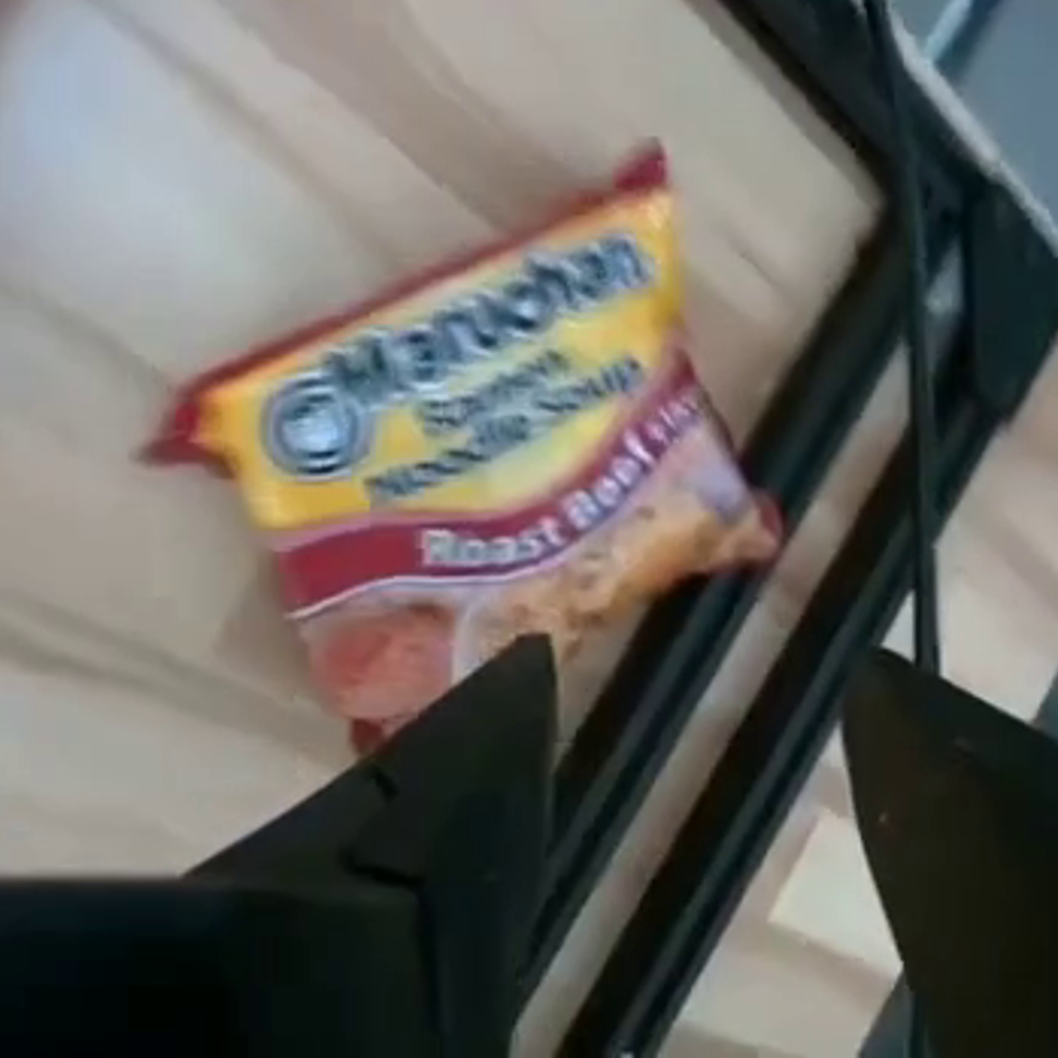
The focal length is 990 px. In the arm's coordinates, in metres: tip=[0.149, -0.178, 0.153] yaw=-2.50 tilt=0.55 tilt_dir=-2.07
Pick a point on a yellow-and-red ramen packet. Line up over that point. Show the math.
Yellow-and-red ramen packet: pixel (477, 468)
Where the gripper would land: (373, 532)
Gap right in the image ≈ 0.023 m
Gap up in the image ≈ 0.014 m
Image right, in the arm's axes = (cos(yaw), sin(yaw)) = (cos(-2.50), sin(-2.50)) = (-0.801, -0.598)
Image up, in the arm's axes = (-sin(yaw), cos(yaw)) = (0.598, -0.801)
Move = gap right × image right + gap up × image up = 0.023 × (-0.801, -0.598) + 0.014 × (0.598, -0.801) = (-0.010, -0.025) m
Goal = tip + move = (0.149, -0.178) + (-0.010, -0.025) = (0.139, -0.203) m
Distance to move = √((-0.010)² + (-0.025)²) = 0.027 m
Lined up already (within 0.02 m)? 0.027 ≥ 0.02, so no
